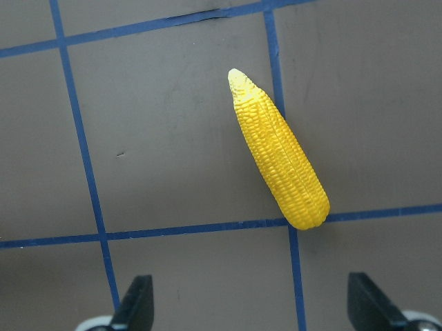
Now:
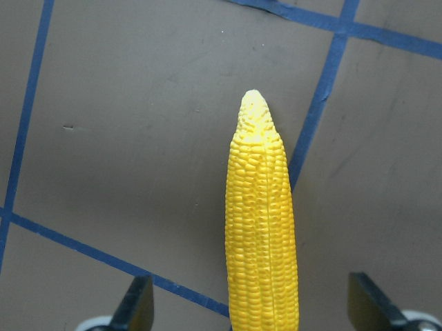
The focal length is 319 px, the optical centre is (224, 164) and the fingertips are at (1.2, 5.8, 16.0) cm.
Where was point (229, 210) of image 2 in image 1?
[253, 148]
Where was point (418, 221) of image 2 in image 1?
[369, 100]
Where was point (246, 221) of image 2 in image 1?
[266, 147]
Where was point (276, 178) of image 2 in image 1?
[272, 114]
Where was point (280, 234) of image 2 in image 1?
[290, 146]
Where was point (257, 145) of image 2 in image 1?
[251, 99]
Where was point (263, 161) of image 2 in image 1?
[259, 107]
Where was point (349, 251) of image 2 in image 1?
[337, 140]
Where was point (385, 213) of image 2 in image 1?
[347, 105]
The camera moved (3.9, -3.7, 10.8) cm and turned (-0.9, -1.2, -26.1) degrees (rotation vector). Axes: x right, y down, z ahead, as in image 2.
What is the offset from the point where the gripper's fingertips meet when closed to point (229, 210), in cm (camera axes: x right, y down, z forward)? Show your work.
In image 1: (253, 148)
Lens distortion: small
Corrected for the turn = (253, 148) rotated by (0.9, 1.2, 26.1) degrees = (265, 159)
Disparity in y = 159 − 210 = -51 px
Pixels from centre = 159 − 164 = -5 px
Depth = (focal length × move down − pixels from centre × move ahead) / disparity = (319 × (-3.7) − (-5) × 10.8) / (-51) = (-1180.3 − (-54)) / (-51) = -1126.3 / (-51) = 22.1 cm
Right of the camera = (x − centre x) × depth / focal length = (229 − 224) × 22.1 / 319 = 0.3 cm
Down from the camera = (y − centre y) × depth / focal length = (210 − 164) × 22.1 / 319 = 3.2 cm
Offset = (right, down, depth) − fingertips = (0.3, 3.2, 22.1) − (1.2, 5.8, 16.0) = (-0.9, -2.6, 6.1) cm
Between the fingers? no
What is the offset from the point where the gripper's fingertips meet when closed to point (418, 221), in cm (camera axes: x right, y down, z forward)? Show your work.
In image 1: (369, 100)
Lens distortion: small
Corrected for the turn = (369, 100) rotated by (0.9, 1.2, 26.1) degrees = (392, 167)
Disparity in y = 167 − 221 = -54 px
Pixels from centre = 167 − 164 = 3 px
Depth = (focal length × move down − pixels from centre × move ahead) / disparity = (319 × (-3.7) − 3 × 10.8) / (-54) = (-1180.3 − 32.4) / (-54) = -1212.7 / (-54) = 22.5 cm
Right of the camera = (x − centre x) × depth / focal length = (418 − 224) × 22.5 / 319 = 13.7 cm
Down from the camera = (y − centre y) × depth / focal length = (221 − 164) × 22.5 / 319 = 4.0 cm
Offset = (right, down, depth) − fingertips = (13.7, 4.0, 22.5) − (1.2, 5.8, 16.0) = (12.5, -1.8, 6.5) cm
Between the fingers? no
